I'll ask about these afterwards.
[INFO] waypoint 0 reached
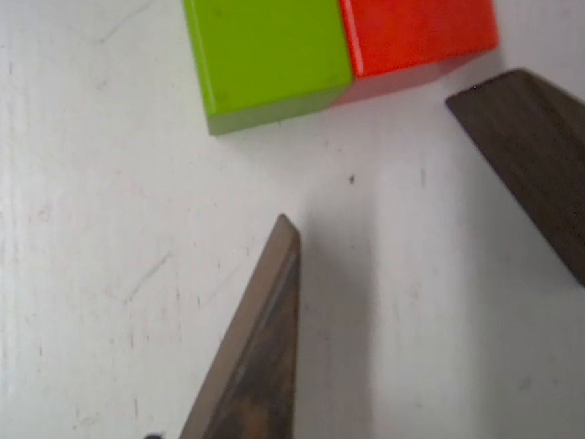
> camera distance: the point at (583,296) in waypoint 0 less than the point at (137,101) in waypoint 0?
No
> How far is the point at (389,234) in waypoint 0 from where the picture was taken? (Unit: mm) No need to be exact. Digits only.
126
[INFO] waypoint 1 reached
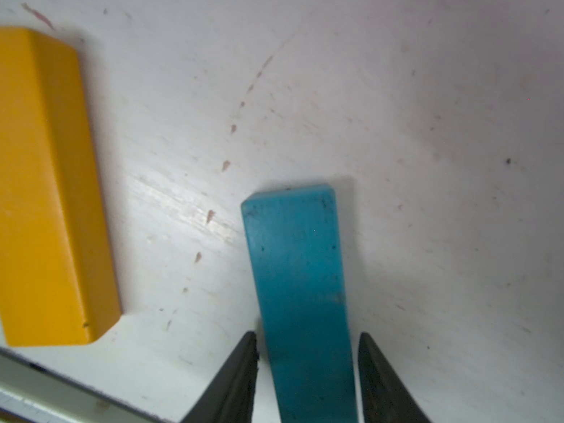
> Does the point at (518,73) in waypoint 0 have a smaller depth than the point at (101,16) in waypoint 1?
No
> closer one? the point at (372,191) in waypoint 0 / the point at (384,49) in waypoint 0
point at (384,49) in waypoint 0
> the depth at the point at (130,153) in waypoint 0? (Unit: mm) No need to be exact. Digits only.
111
